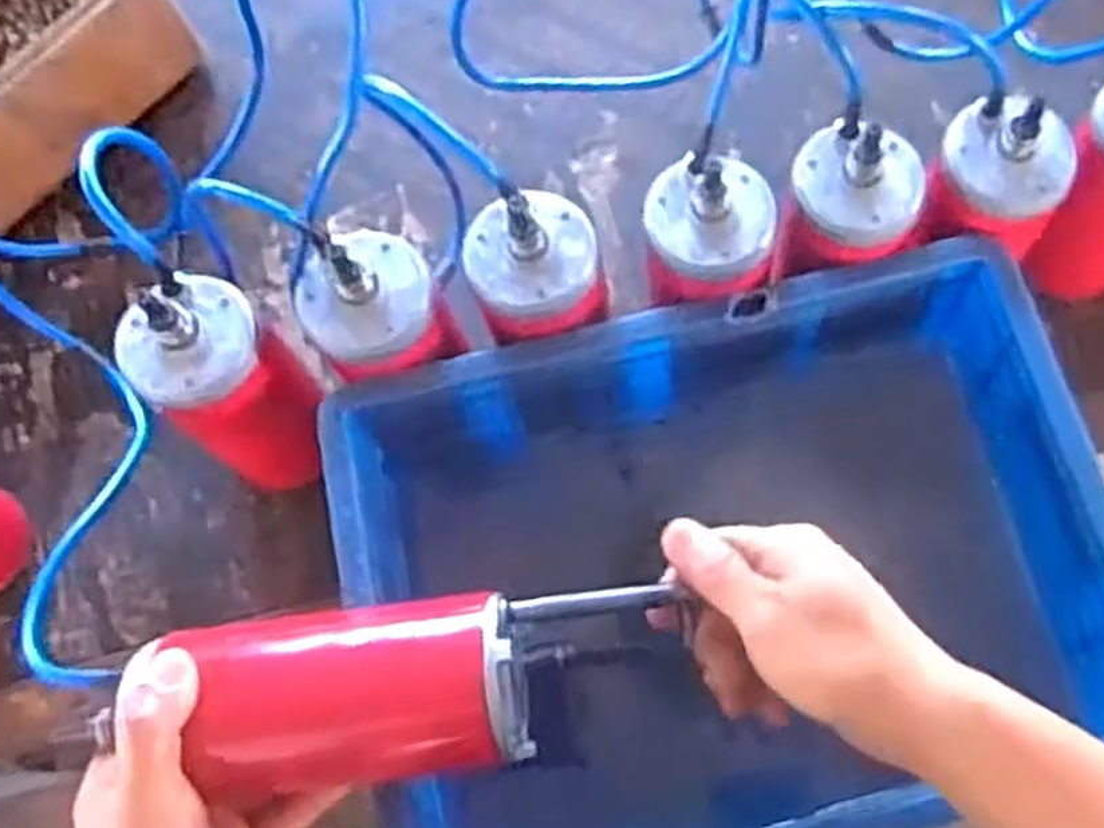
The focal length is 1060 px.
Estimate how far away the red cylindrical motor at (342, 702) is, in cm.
48.7
